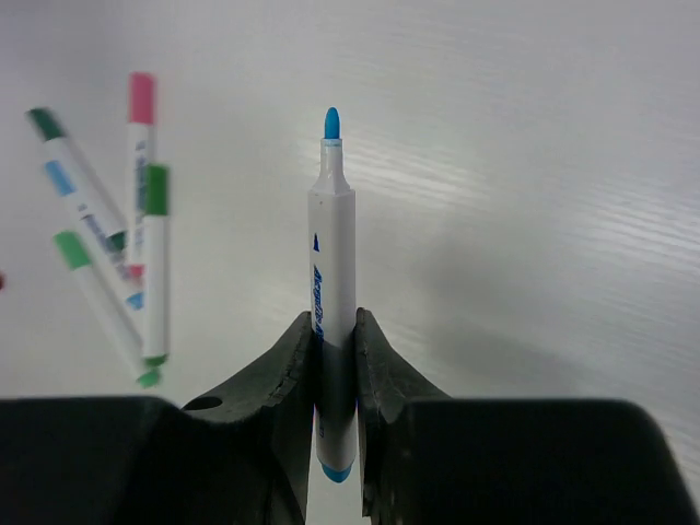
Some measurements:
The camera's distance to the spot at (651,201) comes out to 0.168 metres.
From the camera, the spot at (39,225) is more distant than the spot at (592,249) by 0.139 metres.
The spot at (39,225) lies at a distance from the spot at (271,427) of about 0.340 metres.
